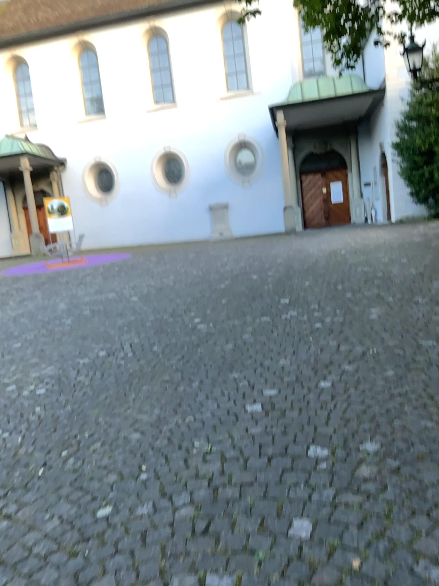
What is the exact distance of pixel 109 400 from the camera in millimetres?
3605

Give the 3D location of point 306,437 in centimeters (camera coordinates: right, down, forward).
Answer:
(48, 81, 265)

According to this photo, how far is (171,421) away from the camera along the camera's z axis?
3.12m

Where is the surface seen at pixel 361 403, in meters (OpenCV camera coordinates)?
(0.87, 0.70, 2.97)

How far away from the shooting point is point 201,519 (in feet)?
6.78

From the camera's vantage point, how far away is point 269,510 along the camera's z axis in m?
2.07

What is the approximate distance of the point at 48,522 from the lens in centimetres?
220

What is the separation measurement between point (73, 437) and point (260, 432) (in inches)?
46.7

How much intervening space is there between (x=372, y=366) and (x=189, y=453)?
1.59 metres

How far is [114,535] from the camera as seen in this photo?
2.04 meters

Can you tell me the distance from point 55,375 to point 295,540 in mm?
3061

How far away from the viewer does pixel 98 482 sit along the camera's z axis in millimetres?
2479

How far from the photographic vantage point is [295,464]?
2.40 metres

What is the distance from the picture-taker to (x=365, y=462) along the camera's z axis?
2320 mm

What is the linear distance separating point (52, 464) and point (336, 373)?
199cm

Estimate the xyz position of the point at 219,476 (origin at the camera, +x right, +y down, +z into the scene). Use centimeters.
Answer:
(0, 92, 239)

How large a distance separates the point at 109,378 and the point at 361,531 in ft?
8.90
